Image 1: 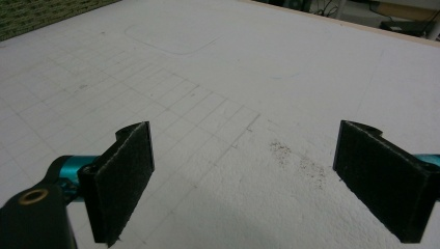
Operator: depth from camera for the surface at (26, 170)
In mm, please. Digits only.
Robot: 177
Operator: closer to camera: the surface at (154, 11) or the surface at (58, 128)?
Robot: surface at (58, 128)
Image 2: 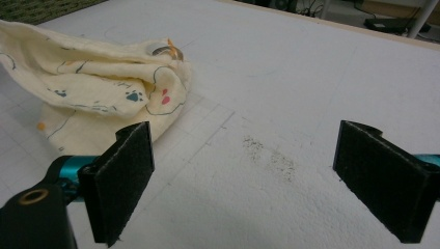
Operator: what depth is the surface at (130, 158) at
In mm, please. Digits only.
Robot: 81
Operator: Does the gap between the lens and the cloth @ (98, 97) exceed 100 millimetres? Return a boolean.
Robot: true
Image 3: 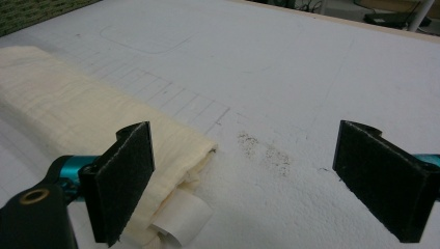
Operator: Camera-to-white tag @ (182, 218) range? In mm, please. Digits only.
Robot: 147
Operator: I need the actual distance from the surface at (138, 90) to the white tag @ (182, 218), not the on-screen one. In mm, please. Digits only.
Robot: 155
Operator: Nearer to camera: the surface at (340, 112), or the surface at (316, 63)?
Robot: surface at (340, 112)
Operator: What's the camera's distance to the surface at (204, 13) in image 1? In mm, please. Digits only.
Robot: 405
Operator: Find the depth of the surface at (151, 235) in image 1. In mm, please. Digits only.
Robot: 142
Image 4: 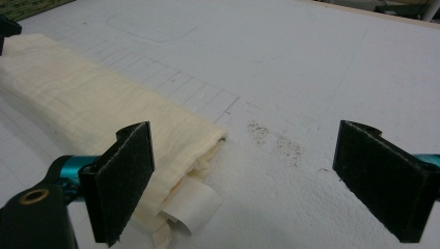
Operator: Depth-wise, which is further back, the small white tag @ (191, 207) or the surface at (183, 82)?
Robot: surface at (183, 82)
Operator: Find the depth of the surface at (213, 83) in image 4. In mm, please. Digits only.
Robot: 234
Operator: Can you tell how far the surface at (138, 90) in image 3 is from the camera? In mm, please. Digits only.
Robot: 247
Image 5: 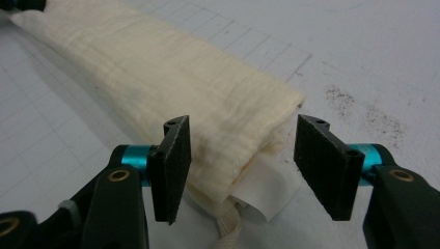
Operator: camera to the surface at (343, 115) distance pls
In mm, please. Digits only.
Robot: 140
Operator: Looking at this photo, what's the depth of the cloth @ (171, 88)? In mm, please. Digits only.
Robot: 136
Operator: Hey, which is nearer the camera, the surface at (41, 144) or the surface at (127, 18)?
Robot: surface at (41, 144)
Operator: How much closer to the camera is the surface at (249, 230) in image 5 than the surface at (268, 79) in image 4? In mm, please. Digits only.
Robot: 128
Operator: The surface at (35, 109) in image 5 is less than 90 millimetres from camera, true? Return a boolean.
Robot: false
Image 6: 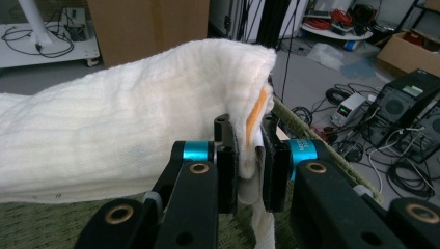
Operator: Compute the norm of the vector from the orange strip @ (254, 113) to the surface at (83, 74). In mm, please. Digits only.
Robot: 1805
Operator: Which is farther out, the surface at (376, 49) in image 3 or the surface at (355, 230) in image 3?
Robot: surface at (376, 49) in image 3
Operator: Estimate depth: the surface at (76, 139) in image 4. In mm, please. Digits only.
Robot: 169
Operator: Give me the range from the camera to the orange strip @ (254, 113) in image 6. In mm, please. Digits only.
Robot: 98
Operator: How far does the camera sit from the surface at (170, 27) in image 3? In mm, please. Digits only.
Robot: 359
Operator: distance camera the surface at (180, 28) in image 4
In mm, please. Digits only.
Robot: 323
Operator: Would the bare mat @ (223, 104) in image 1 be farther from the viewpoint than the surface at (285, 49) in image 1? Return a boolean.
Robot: false
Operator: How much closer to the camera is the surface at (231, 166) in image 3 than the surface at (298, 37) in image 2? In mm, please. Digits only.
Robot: 159
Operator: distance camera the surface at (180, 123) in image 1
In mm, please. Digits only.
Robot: 211
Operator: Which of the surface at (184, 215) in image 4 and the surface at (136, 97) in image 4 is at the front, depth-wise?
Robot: surface at (184, 215) in image 4
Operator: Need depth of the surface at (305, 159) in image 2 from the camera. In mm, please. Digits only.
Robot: 185
